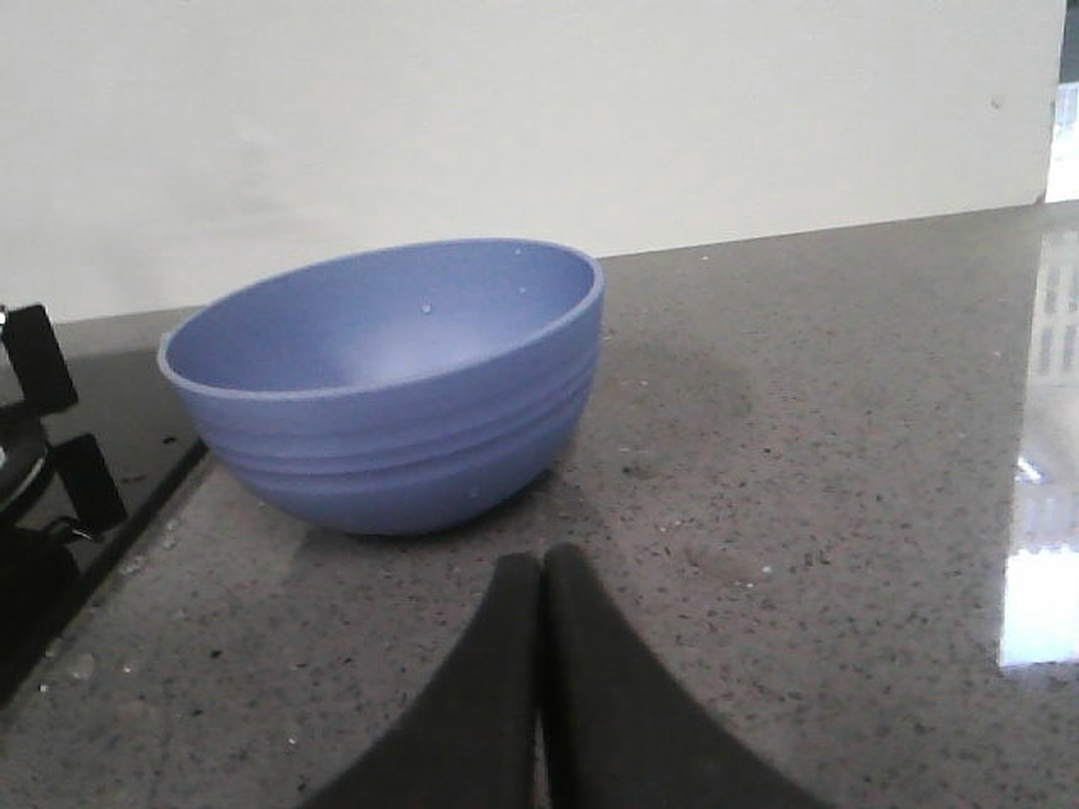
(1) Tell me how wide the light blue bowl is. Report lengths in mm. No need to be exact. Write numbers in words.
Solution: one hundred twenty millimetres
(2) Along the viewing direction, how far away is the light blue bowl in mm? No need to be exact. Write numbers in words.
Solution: two hundred fourteen millimetres
